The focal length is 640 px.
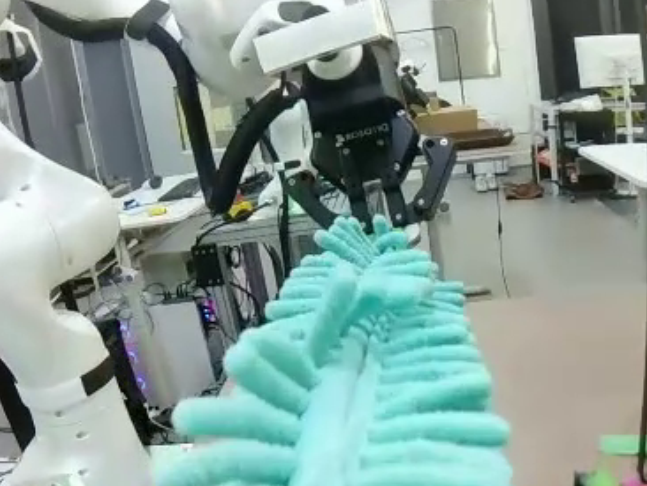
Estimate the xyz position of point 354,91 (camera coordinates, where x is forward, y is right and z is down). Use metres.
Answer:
(0.440, 0.021, -0.107)

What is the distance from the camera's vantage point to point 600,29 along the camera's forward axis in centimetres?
574.2

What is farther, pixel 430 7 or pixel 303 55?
pixel 430 7

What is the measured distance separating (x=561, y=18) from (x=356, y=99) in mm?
6186

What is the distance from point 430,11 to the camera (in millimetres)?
5736

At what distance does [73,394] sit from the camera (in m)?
0.642

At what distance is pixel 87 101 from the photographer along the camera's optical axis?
5.099 metres

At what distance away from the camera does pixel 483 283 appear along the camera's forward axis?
3.369 m

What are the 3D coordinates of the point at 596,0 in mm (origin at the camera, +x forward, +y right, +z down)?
(5659, 2658, -2497)

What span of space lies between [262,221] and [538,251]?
228.2cm

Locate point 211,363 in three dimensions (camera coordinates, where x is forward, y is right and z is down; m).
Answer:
(2.407, -0.439, 0.458)

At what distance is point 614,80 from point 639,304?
15.598ft

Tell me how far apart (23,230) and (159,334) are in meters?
1.852

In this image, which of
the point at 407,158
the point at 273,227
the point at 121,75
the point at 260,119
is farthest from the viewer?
the point at 121,75

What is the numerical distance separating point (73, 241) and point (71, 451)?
23.3 centimetres

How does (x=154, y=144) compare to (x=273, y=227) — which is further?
(x=154, y=144)

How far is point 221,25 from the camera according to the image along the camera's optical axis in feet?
1.611

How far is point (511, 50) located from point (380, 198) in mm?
5877

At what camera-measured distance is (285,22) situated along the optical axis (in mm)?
435

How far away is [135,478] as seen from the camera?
697 mm

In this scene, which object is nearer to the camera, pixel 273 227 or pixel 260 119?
pixel 260 119

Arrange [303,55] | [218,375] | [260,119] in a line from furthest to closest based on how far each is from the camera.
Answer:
[218,375] > [260,119] > [303,55]

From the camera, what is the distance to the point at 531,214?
4.634 m
